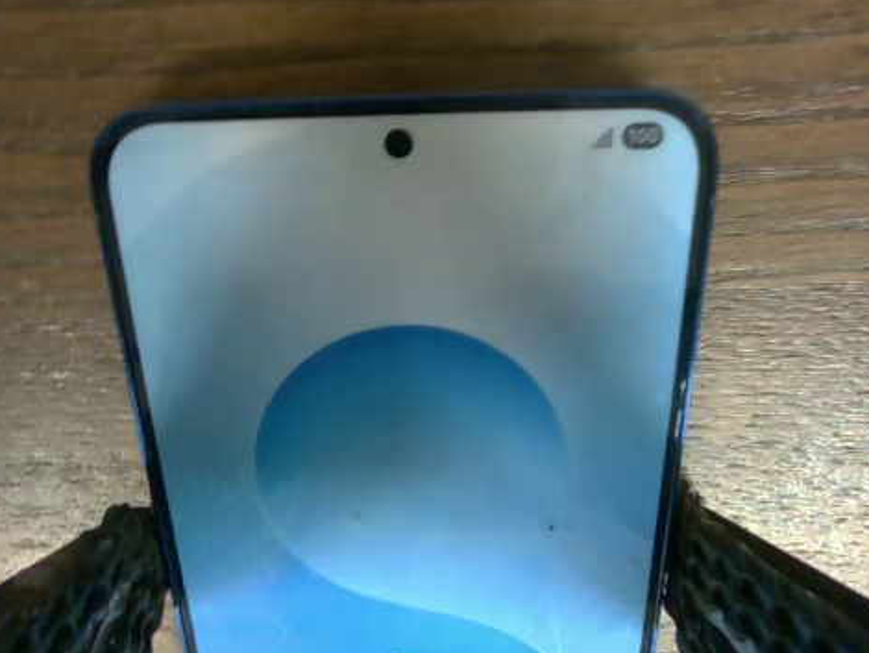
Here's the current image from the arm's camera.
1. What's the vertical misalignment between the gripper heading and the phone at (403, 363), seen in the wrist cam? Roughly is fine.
The phone at (403, 363) is 36 mm up.
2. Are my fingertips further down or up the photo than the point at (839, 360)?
The fingertips are further down in the photo.
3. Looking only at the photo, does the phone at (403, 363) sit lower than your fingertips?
No.
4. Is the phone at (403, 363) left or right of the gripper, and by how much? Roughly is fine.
Roughly 1 mm left for the phone at (403, 363).
